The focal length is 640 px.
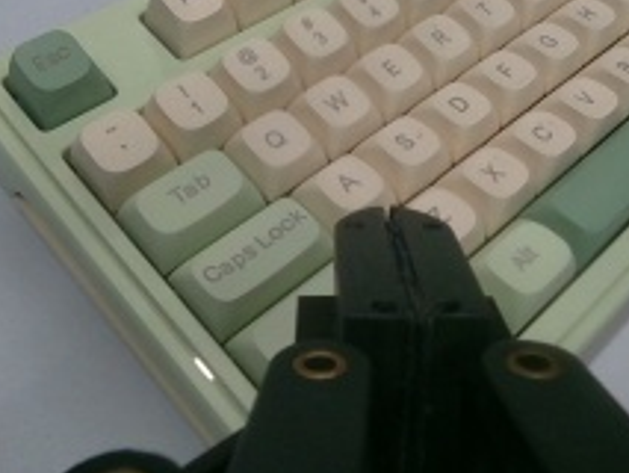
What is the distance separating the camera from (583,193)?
0.146 metres

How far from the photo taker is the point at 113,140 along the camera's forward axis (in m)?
0.137

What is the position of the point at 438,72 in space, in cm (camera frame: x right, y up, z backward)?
(3.2, 4.2, -16.5)

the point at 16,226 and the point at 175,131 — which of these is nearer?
the point at 175,131

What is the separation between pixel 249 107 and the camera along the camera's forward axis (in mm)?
151

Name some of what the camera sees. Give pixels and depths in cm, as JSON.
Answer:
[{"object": "keyboard", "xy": [518, 60], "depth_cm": 16.6}]

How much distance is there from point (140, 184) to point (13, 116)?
3.7cm

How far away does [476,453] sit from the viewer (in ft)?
0.241

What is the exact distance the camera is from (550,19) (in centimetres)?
17.9

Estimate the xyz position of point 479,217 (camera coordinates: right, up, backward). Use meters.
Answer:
(0.036, 0.004, -0.141)

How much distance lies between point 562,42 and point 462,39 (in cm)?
2.8

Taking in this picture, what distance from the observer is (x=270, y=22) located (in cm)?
17.0

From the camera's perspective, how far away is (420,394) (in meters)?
0.077

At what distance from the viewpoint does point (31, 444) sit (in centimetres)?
13.6

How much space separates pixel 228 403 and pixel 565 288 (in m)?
0.076

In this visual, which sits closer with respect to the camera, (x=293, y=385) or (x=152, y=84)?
(x=293, y=385)

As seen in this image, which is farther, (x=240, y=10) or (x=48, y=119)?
(x=240, y=10)

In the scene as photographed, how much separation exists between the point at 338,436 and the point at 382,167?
0.304 ft
